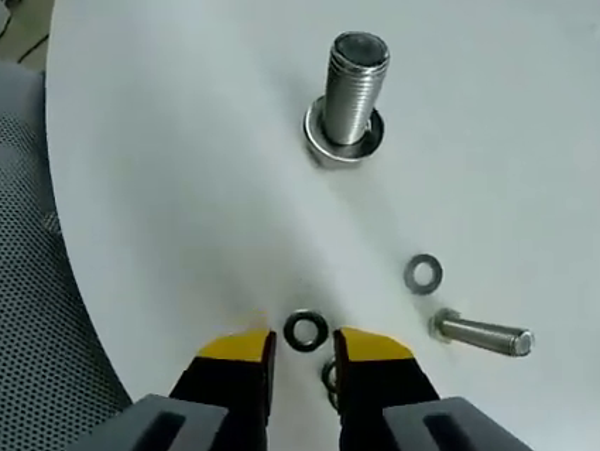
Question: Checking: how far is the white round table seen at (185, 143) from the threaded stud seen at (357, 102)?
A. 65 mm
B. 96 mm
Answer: B

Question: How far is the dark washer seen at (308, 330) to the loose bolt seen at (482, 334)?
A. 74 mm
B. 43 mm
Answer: A

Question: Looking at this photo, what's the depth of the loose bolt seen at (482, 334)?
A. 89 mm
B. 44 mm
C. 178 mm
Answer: A

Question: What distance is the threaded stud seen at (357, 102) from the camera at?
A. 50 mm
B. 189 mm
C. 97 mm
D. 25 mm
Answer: C

